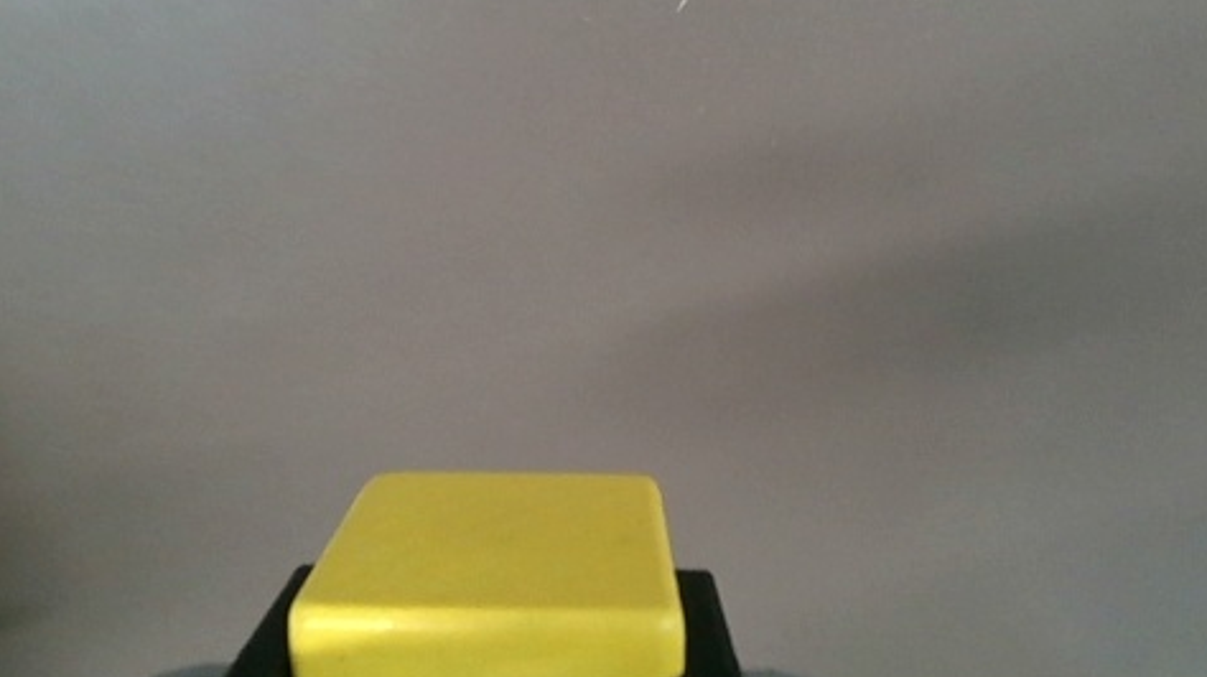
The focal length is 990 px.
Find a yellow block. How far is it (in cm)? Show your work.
Pixel: (492, 642)
Opposite edges: (296, 673), (681, 673)
Span in pixels = 681 − 296 = 385 px
Actual span ≈ 5.0 cm
Depth = focal length × actual span ÷ span in pixels = 990 × 5.0 ÷ 385 = 12.9 cm
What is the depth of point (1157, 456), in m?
0.474
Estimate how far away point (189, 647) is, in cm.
48.7
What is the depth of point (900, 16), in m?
0.417
